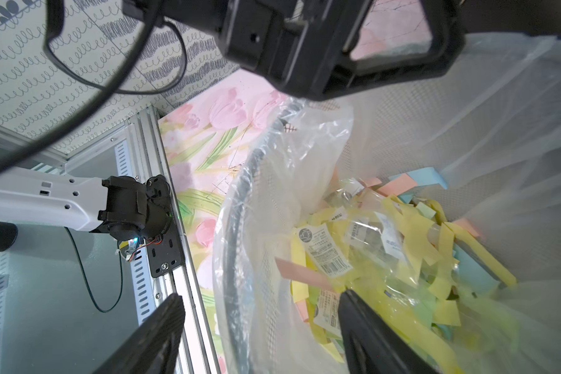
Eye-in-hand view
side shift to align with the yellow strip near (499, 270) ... 211 millimeters to the right
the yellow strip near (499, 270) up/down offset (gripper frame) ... 59 millimeters down
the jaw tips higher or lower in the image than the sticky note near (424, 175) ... lower
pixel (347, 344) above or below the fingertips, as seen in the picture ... below
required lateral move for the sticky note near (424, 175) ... right
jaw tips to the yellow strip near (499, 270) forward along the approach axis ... 72 millimeters
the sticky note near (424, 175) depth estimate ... 224 millimeters
